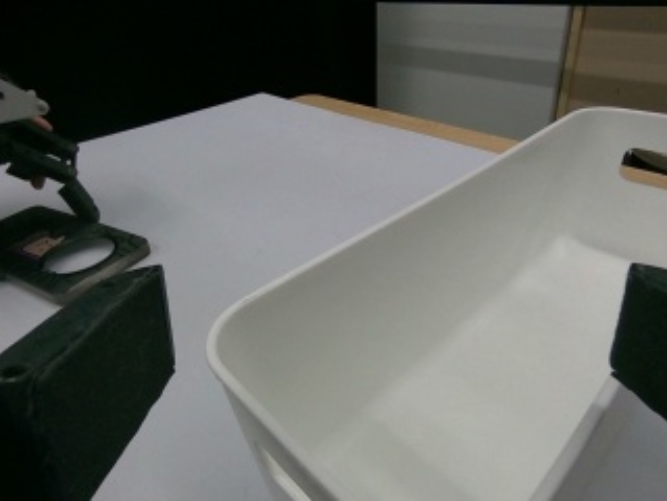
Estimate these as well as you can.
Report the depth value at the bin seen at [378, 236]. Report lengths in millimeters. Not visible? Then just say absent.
177
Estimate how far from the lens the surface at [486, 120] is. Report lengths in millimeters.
1613
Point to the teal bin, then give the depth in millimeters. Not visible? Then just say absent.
absent
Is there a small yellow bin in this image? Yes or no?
no
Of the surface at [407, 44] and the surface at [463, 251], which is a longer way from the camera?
surface at [407, 44]
